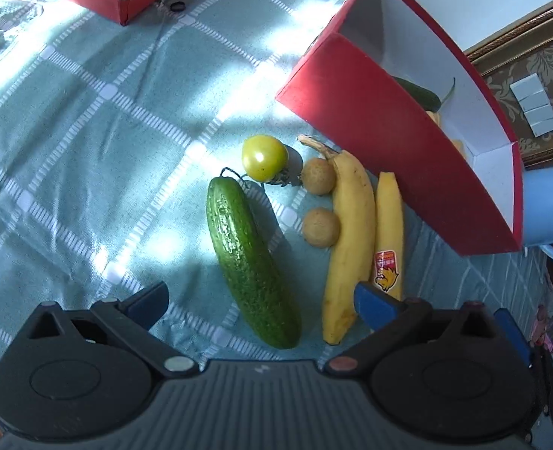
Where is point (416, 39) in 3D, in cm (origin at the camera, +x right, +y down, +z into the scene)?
(17.3, -21.9, 25.0)

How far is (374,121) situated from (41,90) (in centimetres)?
27.2

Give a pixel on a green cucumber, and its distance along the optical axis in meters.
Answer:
(250, 258), 0.171 meters

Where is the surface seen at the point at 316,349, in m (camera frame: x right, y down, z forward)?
(0.035, 0.106, 0.222)

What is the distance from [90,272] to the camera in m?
0.161

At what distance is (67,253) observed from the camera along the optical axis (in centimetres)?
15.5

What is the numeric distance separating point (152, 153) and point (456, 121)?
399 millimetres

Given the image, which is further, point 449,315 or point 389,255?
point 389,255

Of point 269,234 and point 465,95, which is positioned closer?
point 269,234

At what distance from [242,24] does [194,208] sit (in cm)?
18.6

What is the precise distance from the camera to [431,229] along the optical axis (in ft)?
0.970

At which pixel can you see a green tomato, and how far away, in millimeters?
(264, 157), 189 millimeters

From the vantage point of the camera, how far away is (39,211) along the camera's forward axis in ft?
0.482

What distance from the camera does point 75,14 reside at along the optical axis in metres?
0.156

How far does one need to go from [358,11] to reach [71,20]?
0.313m

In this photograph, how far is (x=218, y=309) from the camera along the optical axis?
19.4cm

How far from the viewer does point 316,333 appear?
0.223 m

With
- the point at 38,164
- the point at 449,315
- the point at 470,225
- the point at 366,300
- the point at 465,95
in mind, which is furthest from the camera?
the point at 465,95

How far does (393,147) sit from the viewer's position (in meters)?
0.211
